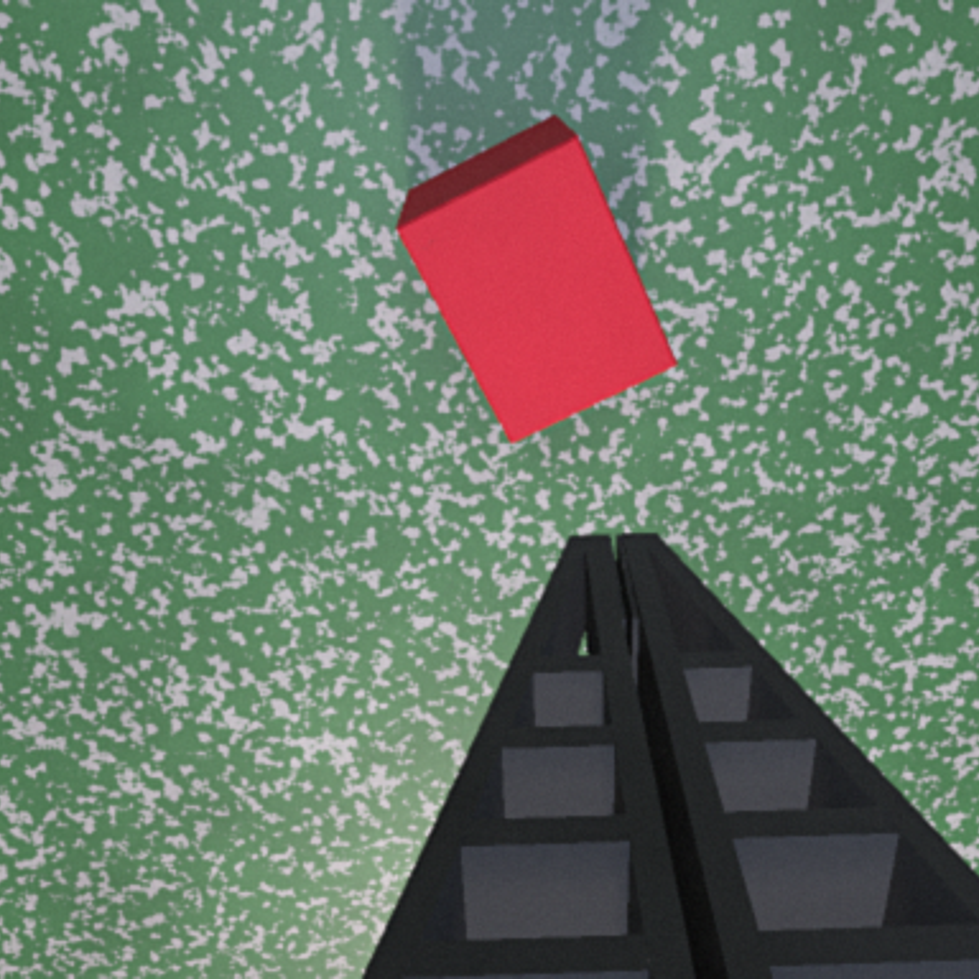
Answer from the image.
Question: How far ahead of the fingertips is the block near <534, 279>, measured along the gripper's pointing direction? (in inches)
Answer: roughly 4.2in

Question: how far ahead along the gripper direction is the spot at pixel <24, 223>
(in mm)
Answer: roughly 157mm

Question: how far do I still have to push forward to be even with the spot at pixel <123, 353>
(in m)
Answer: roughly 0.157m

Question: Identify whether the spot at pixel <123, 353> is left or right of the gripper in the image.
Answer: left

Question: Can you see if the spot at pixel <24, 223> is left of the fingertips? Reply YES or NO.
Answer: YES

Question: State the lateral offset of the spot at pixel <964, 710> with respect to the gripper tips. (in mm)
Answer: right: 138mm

